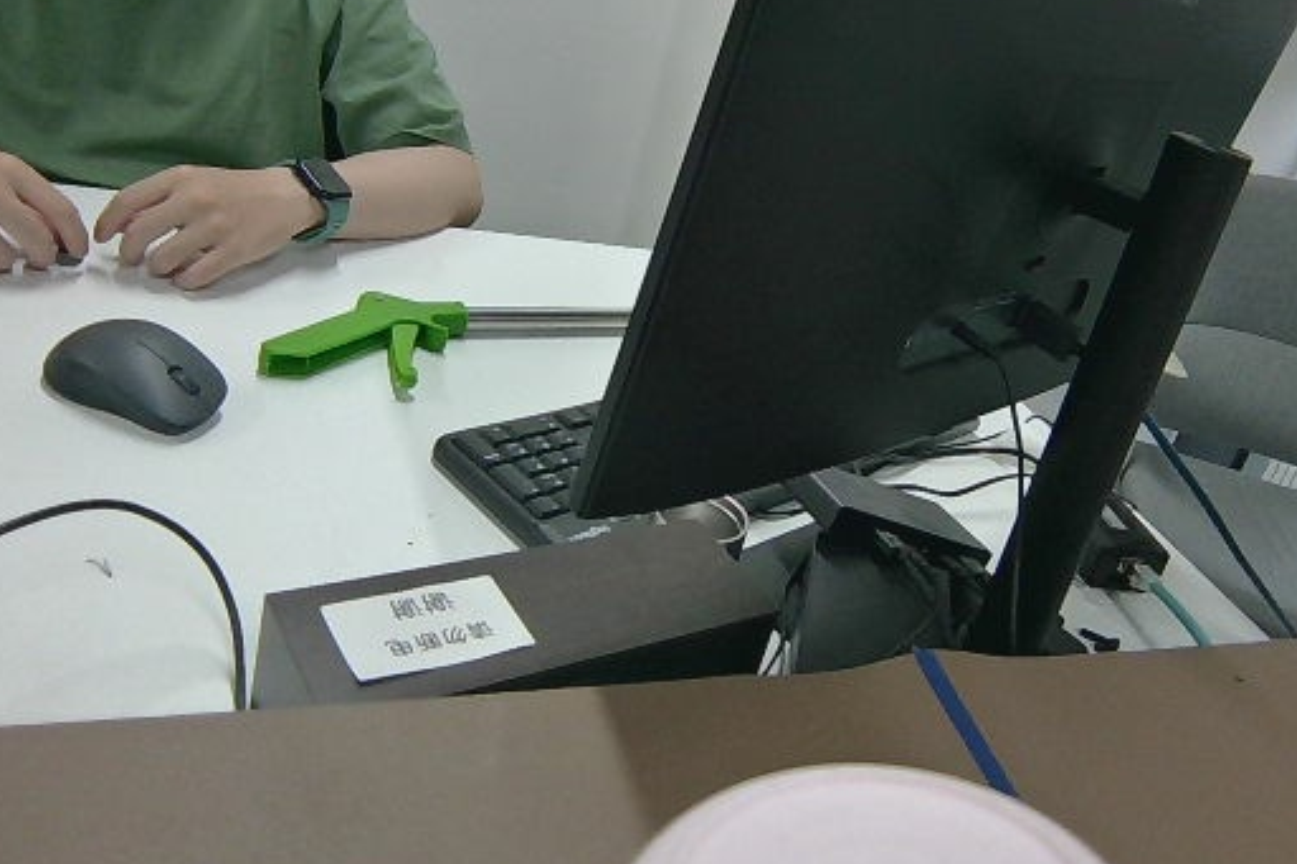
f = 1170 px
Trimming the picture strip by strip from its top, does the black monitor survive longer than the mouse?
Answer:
no
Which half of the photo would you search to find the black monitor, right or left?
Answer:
right
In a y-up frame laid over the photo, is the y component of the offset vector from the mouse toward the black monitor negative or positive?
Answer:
positive
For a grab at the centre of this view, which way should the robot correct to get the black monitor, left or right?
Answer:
right
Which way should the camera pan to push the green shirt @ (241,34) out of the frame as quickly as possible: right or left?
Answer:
right
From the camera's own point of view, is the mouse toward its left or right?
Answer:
left
